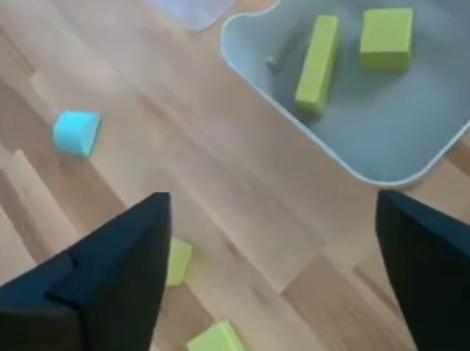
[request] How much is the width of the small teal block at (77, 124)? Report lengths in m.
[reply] roughly 0.034 metres
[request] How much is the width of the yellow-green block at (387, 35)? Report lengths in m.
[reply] roughly 0.029 metres
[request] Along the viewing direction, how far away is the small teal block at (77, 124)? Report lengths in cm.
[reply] roughly 37.2 centimetres
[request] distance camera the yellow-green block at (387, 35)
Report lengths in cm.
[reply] roughly 28.4 centimetres
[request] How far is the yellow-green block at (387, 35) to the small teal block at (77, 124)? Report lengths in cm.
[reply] roughly 24.8 centimetres
